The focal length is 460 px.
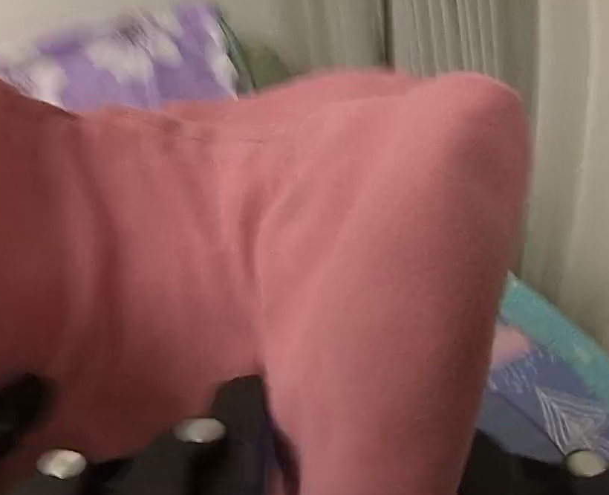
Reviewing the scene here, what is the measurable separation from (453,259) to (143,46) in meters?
1.104

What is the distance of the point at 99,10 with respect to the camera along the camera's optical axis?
99.7 centimetres

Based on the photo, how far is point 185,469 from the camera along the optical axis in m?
0.067

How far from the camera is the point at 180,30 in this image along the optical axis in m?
1.003

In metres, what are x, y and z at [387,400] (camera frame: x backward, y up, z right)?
(-0.064, -0.022, 0.012)

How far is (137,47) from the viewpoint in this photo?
0.971m

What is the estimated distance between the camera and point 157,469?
66mm

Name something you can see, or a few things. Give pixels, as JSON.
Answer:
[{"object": "pink garment", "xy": [247, 261]}]

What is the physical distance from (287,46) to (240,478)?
1.321m

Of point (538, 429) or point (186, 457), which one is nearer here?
point (186, 457)

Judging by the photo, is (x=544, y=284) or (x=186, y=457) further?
(x=544, y=284)

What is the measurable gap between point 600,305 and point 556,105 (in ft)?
1.220

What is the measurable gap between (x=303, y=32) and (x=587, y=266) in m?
0.932

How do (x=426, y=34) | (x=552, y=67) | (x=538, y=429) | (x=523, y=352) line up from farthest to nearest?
1. (x=426, y=34)
2. (x=552, y=67)
3. (x=523, y=352)
4. (x=538, y=429)

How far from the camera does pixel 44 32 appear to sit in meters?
0.912

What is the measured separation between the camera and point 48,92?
0.898 metres

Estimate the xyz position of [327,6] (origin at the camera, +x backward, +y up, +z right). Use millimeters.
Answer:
(-1044, 604, 53)

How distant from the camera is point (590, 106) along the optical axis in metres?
0.598
